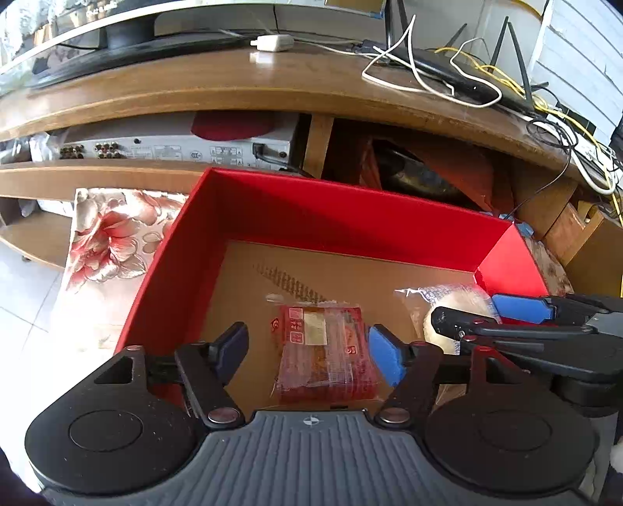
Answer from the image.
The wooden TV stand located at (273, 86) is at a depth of 0.196 m.
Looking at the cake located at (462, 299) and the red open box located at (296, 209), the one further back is the red open box.
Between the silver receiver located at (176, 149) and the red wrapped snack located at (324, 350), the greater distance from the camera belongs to the silver receiver.
